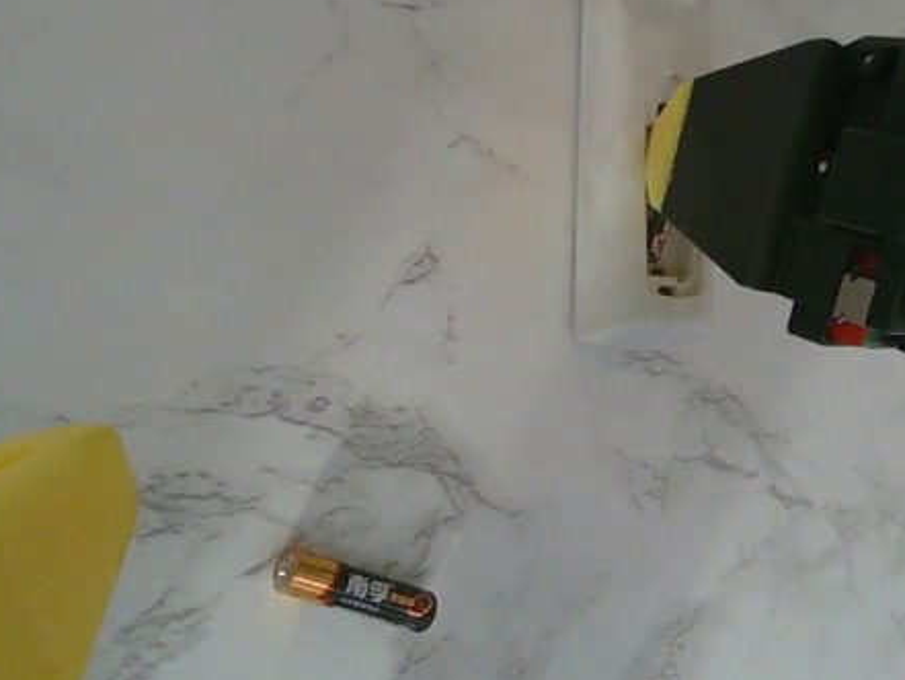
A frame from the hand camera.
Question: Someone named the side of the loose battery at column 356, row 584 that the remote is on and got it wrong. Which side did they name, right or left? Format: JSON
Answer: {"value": "left"}

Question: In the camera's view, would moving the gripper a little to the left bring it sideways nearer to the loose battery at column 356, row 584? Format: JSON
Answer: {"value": "yes"}

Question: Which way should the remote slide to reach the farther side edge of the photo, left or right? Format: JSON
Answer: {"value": "left"}

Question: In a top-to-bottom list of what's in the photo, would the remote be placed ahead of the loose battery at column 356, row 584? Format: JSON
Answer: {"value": "yes"}

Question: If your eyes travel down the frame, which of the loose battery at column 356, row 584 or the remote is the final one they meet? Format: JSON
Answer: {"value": "the loose battery"}

